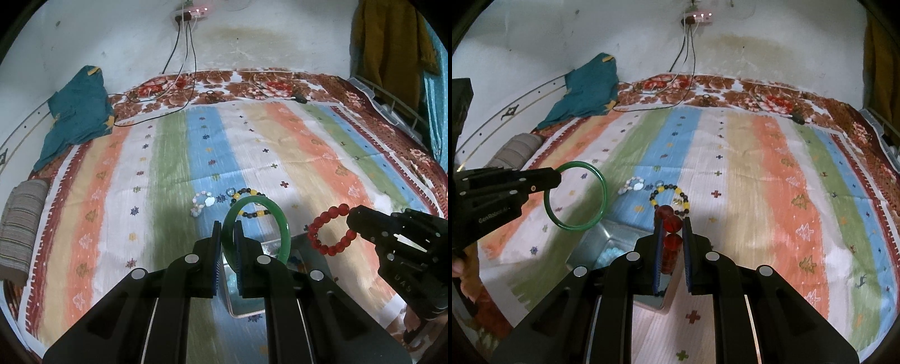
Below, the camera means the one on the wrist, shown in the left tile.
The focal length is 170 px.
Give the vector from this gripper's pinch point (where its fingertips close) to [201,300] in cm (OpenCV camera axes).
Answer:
(-3.7, 13.9, 8.3)

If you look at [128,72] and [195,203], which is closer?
[195,203]

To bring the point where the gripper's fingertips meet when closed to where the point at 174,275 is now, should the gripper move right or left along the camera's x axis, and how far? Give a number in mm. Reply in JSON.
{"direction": "left", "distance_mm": 23}

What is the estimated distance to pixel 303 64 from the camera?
83.1cm

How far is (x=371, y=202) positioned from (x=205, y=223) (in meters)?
0.41

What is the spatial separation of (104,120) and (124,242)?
1.990ft

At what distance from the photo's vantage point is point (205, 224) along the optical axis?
1.018 feet

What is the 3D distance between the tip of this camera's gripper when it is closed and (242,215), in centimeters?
19.4

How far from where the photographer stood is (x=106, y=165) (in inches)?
16.53

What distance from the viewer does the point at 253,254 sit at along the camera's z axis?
3.42 inches

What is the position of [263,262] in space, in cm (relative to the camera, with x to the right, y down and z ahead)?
(1.7, 3.7, 7.6)

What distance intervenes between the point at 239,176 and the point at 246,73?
2.357 feet

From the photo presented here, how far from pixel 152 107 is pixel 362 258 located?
88.0cm

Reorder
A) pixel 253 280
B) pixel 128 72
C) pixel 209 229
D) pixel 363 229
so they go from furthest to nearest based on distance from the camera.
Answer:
pixel 128 72, pixel 209 229, pixel 363 229, pixel 253 280

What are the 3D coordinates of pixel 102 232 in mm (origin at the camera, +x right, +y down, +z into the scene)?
(-261, 99, 283)

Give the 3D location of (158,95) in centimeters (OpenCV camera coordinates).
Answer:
(-33.4, -43.4, 71.7)

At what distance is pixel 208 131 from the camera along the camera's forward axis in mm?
515

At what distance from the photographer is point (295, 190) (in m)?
0.36

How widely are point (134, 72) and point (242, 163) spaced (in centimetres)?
84.4

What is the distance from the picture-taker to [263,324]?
0.19m

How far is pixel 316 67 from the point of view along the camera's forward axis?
846mm

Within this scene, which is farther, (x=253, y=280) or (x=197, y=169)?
(x=197, y=169)

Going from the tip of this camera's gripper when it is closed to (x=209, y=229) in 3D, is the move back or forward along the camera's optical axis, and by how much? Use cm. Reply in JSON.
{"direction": "forward", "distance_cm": 17.3}

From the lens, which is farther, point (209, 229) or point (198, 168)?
point (198, 168)

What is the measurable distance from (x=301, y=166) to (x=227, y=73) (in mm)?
700

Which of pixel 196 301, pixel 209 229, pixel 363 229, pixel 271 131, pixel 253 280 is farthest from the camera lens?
pixel 271 131

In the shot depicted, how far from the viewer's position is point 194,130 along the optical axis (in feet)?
1.72
